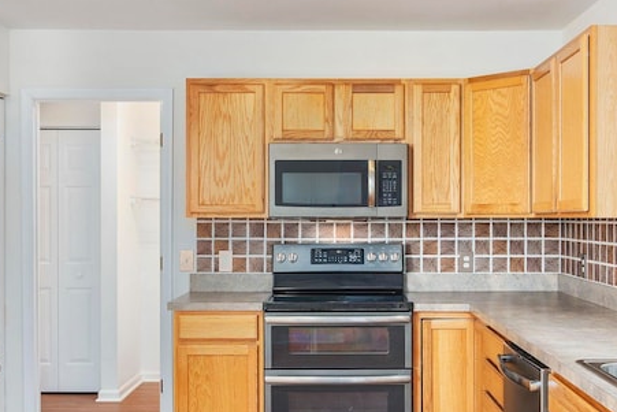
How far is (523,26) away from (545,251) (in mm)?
1257

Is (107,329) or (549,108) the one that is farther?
(107,329)

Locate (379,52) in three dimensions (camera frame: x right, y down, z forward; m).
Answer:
(0.40, -0.86, 3.67)

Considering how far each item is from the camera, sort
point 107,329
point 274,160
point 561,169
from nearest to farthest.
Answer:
point 561,169, point 274,160, point 107,329

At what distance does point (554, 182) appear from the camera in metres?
2.83

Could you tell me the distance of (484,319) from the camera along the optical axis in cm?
287

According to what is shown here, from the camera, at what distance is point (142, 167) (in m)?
5.11

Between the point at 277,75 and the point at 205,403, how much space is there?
5.85 feet

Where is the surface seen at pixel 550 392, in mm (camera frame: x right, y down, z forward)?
(768, 590, 2036)

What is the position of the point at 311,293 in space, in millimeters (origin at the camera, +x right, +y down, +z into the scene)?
(16, 477, 3551)

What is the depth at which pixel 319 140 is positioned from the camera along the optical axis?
3385 mm

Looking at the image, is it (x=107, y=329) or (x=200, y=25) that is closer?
(x=200, y=25)

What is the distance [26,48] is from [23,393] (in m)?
1.92

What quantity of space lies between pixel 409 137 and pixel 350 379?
1.26 m

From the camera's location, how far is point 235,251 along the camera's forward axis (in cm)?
367

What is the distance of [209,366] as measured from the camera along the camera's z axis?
3.15 m

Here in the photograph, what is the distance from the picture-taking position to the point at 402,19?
344 centimetres

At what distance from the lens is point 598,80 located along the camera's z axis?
95.1 inches

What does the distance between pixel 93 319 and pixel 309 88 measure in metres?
2.49

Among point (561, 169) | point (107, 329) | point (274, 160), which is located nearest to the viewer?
point (561, 169)

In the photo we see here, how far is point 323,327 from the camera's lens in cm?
312

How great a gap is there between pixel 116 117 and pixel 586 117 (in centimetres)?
328

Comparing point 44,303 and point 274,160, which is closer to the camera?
point 274,160
